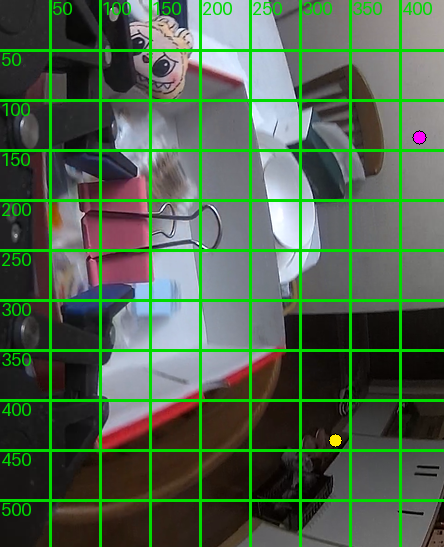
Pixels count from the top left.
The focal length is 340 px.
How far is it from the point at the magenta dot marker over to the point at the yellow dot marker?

Roughly 2179 millimetres

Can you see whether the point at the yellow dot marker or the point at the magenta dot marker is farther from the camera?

The point at the yellow dot marker

